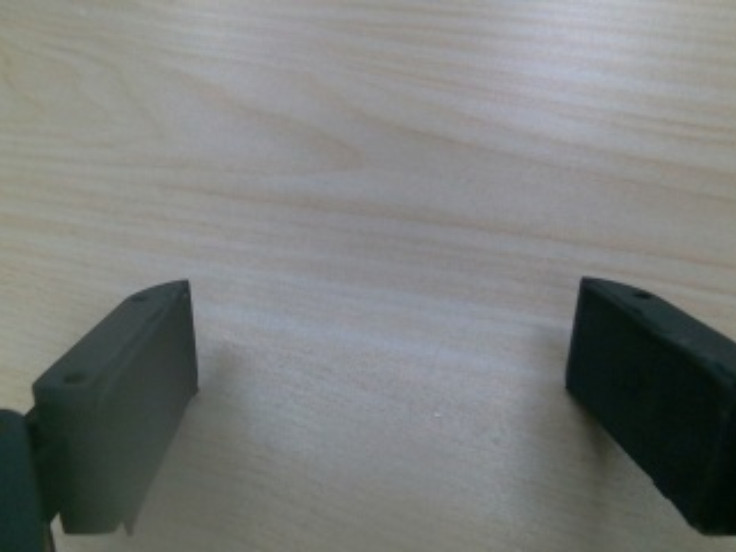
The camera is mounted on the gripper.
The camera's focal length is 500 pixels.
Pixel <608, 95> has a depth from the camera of 14.6 cm.
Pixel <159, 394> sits 7.8 cm from the camera.
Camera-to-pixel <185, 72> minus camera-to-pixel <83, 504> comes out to 8.6 cm.
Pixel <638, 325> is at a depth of 7.6 cm.
